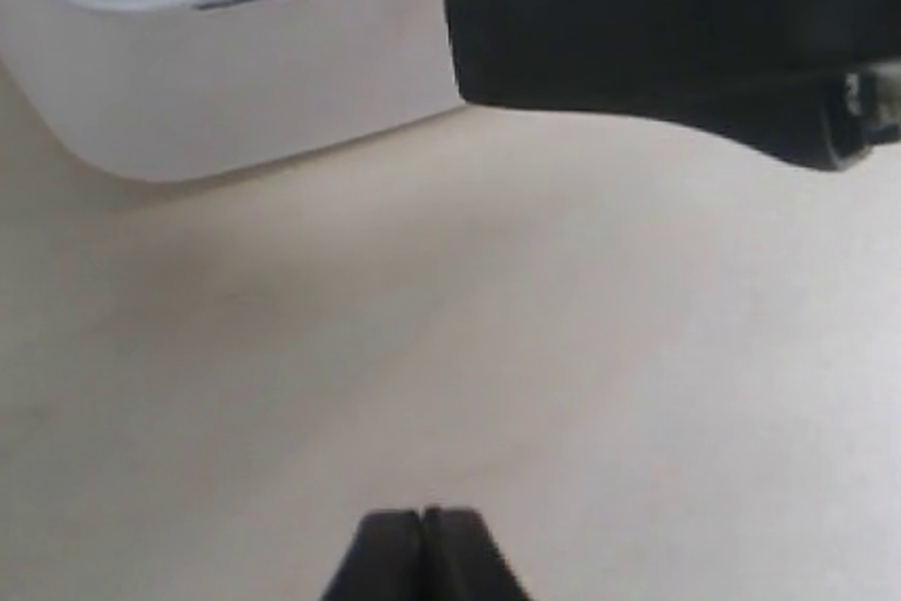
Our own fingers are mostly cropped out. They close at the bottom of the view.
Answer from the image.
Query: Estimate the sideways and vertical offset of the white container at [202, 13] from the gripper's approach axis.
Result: left by 0.034 m, then up by 0.059 m
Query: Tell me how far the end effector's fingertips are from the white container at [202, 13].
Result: 0.093 m
